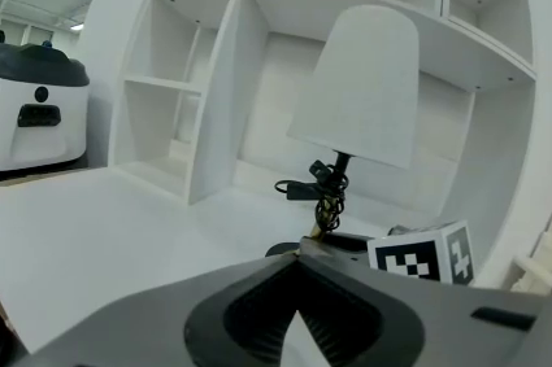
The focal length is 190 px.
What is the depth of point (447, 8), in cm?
27.2
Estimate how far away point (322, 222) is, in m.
0.253
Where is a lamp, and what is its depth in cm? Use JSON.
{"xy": [357, 88], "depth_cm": 18.0}
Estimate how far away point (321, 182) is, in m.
0.244
